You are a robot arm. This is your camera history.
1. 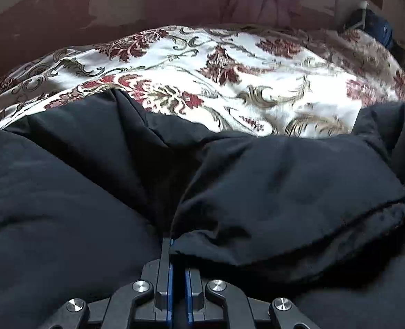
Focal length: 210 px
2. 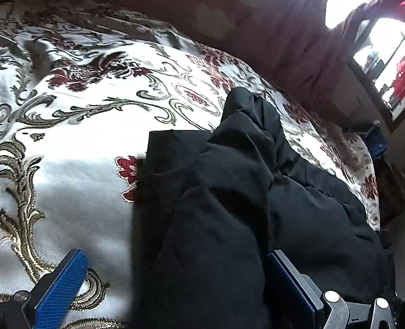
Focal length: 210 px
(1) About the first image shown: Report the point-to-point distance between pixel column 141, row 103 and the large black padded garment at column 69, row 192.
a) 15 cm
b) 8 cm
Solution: a
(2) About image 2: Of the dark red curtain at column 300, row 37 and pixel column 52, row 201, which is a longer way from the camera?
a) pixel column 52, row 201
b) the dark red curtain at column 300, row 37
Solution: b
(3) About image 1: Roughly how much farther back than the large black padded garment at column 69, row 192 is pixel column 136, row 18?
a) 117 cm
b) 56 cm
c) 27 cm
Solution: b
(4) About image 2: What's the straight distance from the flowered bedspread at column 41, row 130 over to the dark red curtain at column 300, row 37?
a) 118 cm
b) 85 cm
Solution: a
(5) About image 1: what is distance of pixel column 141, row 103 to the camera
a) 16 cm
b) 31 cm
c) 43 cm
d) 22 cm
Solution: d
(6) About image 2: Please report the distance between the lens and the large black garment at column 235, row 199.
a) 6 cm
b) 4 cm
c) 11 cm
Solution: c
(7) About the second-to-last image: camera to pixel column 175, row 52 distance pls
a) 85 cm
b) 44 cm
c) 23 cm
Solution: b
